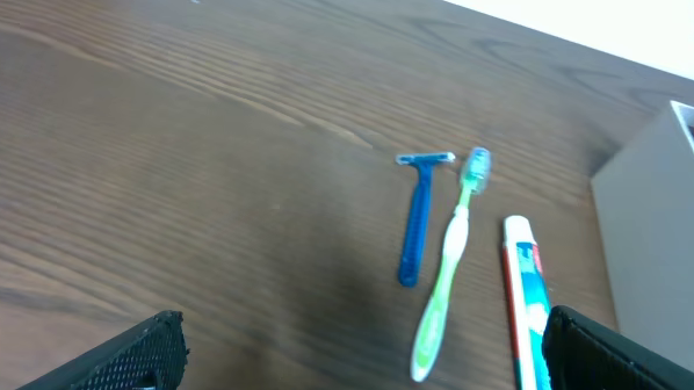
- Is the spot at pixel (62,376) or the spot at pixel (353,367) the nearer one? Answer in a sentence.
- When the spot at pixel (62,376) and the spot at pixel (353,367) are compared by distance to the camera, the closer is the spot at pixel (62,376).
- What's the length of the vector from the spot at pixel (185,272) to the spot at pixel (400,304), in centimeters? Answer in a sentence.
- The distance separating the spot at pixel (185,272) and the spot at pixel (400,304) is roughly 12.8 centimetres.
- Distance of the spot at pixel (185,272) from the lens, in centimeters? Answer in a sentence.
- As far as I can tell, the spot at pixel (185,272) is 21.8 centimetres from the camera.
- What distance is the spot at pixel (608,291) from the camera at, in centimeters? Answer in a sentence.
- The camera depth at the spot at pixel (608,291) is 26.3 centimetres.
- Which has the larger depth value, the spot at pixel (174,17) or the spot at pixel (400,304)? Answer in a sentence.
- When the spot at pixel (174,17) and the spot at pixel (400,304) are compared by camera distance, the farther is the spot at pixel (174,17).
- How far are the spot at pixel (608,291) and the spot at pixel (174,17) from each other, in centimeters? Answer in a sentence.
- In the real scene, the spot at pixel (608,291) and the spot at pixel (174,17) are separated by 45.0 centimetres, point to point.
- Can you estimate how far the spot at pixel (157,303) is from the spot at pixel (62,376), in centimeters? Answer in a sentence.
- distance from the spot at pixel (62,376) to the spot at pixel (157,303) is roughly 15.3 centimetres
